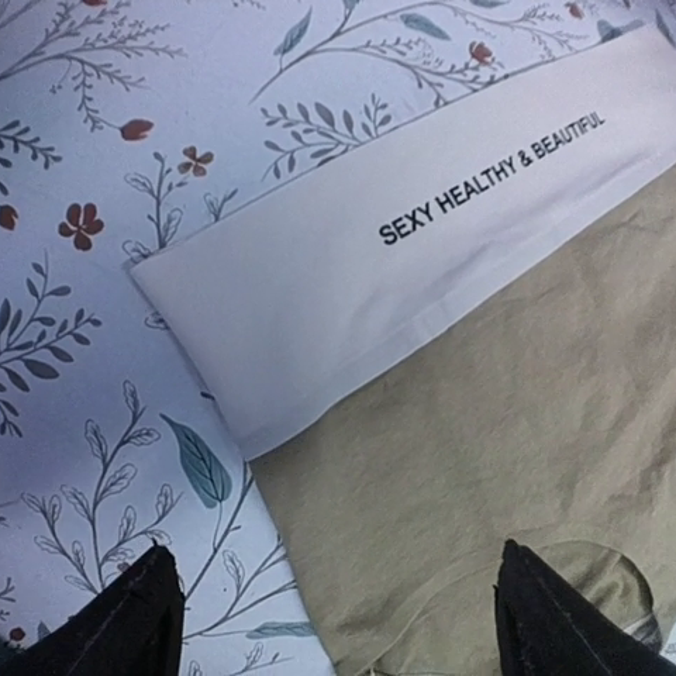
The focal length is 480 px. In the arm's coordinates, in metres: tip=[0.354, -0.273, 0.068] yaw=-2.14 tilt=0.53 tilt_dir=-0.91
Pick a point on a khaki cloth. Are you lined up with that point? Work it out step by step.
Khaki cloth: at (593, 418)
Where the gripper would land: (304, 494)
Offset right in the picture ≈ 0.119 m
Offset up in the picture ≈ 0.019 m
Picture right, in the arm's axes = (cos(yaw), sin(yaw)) = (cos(-2.14), sin(-2.14)) = (-0.539, -0.842)
Picture up, in the arm's axes = (-sin(yaw), cos(yaw)) = (0.842, -0.539)
Move = offset right * picture right + offset up * picture up = 0.119 * (-0.539, -0.842) + 0.019 * (0.842, -0.539) = (-0.048, -0.110) m
New position = tip + move = (0.354, -0.273) + (-0.048, -0.110) = (0.306, -0.383) m
Length of the move = sqrt((-0.048)^2 + (-0.110)^2) = 0.120 m
Lined up (within 0.02 m)? 0.120 >= 0.02, so no
